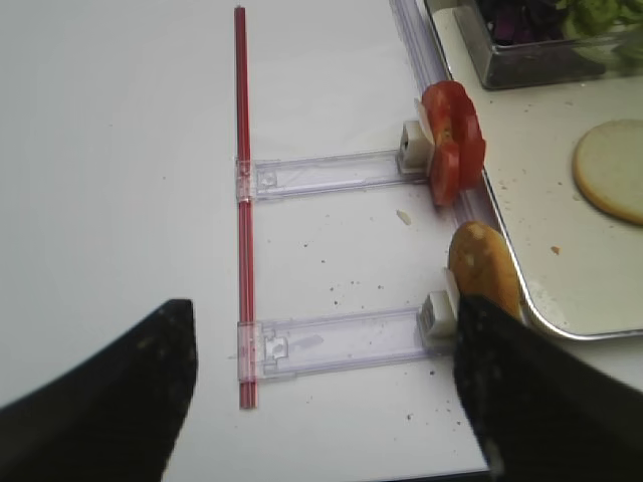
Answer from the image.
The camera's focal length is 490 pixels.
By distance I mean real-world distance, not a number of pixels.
The distance from point <629, 285> to point <513, 192> is 3.9 inches.
Between point <320, 431> and point <550, 52>, the one lying at greater depth is point <550, 52>.
The distance between the lens and point <513, 192> is 15.0 inches.
